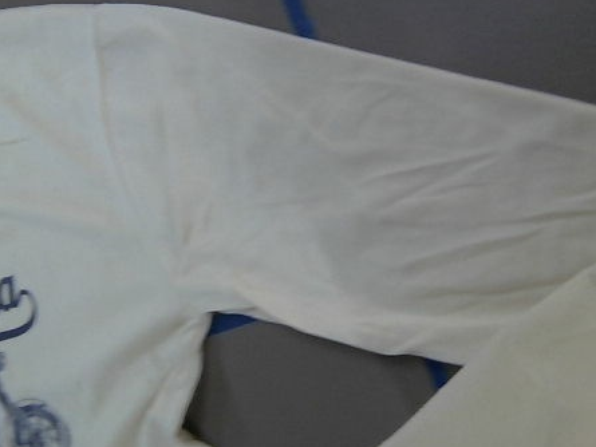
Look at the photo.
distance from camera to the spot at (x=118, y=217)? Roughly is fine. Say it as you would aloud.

Thirty-five centimetres

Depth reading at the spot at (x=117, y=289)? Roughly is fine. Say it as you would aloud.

Thirty-six centimetres

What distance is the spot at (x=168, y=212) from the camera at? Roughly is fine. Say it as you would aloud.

Thirty-four centimetres

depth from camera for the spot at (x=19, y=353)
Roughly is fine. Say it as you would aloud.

Thirty-nine centimetres

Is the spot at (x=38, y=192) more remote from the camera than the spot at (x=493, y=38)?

Yes

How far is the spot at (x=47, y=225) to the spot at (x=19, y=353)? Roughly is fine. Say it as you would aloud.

Eight centimetres

